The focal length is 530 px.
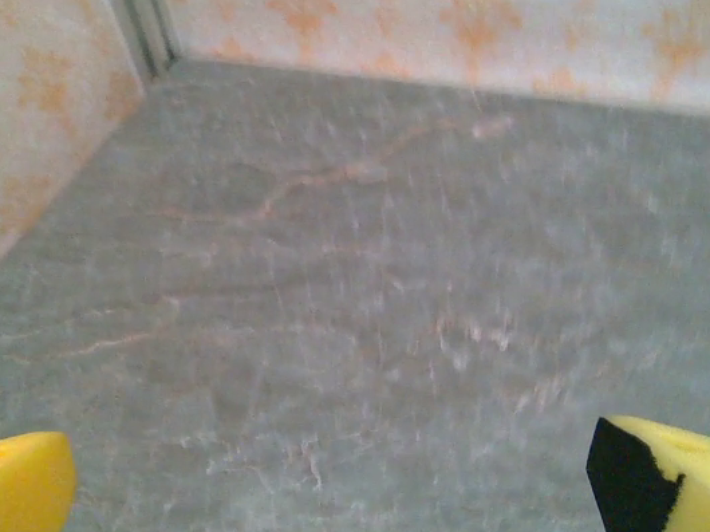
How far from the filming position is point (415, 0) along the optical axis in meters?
0.400

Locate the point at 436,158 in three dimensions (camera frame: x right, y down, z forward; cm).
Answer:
(5.4, -7.2, 35.4)

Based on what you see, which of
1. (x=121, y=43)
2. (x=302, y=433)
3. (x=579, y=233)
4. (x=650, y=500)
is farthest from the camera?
(x=121, y=43)

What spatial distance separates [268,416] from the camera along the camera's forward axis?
24.6 centimetres

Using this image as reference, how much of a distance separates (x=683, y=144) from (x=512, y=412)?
9.20 inches

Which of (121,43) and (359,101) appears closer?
(359,101)

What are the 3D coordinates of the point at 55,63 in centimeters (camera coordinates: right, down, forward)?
(-22.9, -15.5, 38.3)

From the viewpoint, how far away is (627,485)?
9.1 centimetres

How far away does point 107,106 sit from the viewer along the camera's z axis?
1.463ft

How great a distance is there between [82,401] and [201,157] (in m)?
0.184

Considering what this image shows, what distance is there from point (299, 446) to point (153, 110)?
295 millimetres

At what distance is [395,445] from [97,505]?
13.2 cm

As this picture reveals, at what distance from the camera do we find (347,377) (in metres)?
0.258

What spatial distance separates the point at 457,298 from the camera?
0.284m

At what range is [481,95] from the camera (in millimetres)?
397

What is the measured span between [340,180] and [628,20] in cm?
23.5

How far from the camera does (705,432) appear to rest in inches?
9.34

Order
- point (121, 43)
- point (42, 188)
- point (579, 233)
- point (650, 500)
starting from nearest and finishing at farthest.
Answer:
1. point (650, 500)
2. point (579, 233)
3. point (42, 188)
4. point (121, 43)

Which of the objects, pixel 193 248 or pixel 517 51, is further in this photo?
pixel 517 51

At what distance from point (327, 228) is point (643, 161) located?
0.685 feet

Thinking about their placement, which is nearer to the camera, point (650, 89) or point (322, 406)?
point (322, 406)

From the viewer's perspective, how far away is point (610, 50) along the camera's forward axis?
0.393 m

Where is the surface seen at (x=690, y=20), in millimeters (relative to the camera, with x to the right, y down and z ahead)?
(229, -167, 366)
